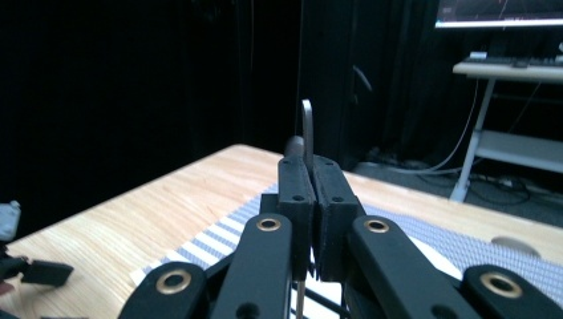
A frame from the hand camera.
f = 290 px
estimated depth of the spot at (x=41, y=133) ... 927 mm
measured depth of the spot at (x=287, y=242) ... 63 mm
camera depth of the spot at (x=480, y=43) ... 1579 mm
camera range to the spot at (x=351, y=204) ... 76 mm
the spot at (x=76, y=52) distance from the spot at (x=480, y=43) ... 1904 mm
